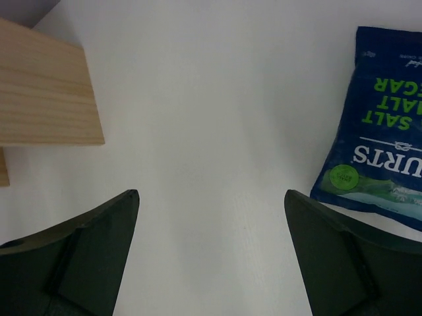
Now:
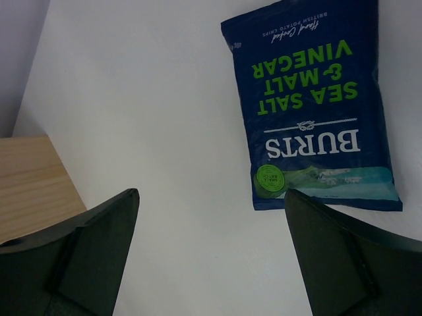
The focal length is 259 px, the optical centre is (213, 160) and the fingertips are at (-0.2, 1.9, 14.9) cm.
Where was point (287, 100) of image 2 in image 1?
[396, 119]
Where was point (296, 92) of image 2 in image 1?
[408, 116]
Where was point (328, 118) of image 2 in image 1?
out of view
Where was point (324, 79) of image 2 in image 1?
out of view
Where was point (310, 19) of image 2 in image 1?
out of view
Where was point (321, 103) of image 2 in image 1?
out of view
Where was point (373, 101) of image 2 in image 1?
out of view
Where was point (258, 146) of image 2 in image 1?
[346, 147]
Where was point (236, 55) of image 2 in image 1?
[362, 62]
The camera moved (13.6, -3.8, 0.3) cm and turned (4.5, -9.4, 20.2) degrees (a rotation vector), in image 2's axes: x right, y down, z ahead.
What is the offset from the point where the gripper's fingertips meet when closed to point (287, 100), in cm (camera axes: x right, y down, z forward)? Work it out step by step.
Match in image 1: (396, 119)
Lens distortion: small
Corrected for the turn = (396, 119) rotated by (-4.5, 9.4, -20.2) degrees = (436, 60)
Shift in x = 436 - 287 = 149 px
Pixels from centre = 436 - 213 = 223 px
Depth = (focal length × move right - pixels from centre × move ahead) / shift = (259 × 13.6 - 223 × 0.3) / 149 = (3522.4 - 66.9) / 149 = 3455.5 / 149 = 23.2 cm
Right of the camera = (x - centre x) × depth / focal length = (287 - 213) × 23.2 / 259 = 6.6 cm
Down from the camera = (y - centre y) × depth / focal length = (100 - 160) × 23.2 / 259 = -5.4 cm
Offset = (right, down, depth) - fingertips = (6.6, -5.4, 23.2) - (-0.2, 1.9, 14.9) = (6.8, -7.3, 8.3) cm
If I closed now, would that point be between the fingertips? no
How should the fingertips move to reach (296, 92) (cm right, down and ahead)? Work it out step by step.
Match in image 1: (408, 116)
Lens distortion: small
Corrected for the turn = (408, 116) rotated by (-4.5, 9.4, -20.2) degrees = (449, 51)
Shift in x = 449 - 296 = 153 px
Pixels from centre = 449 - 213 = 236 px
Depth = (focal length × move right - pixels from centre × move ahead) / shift = (259 × 13.6 - 236 × 0.3) / 153 = (3522.4 - 70.8) / 153 = 3451.6 / 153 = 22.6 cm
Right of the camera = (x - centre x) × depth / focal length = (296 - 213) × 22.6 / 259 = 7.2 cm
Down from the camera = (y - centre y) × depth / focal length = (92 - 160) × 22.6 / 259 = -5.9 cm
Offset = (right, down, depth) - fingertips = (7.2, -5.9, 22.6) - (-0.2, 1.9, 14.9) = (7.4, -7.8, 7.7) cm
If I closed now, would that point be between the fingertips? no
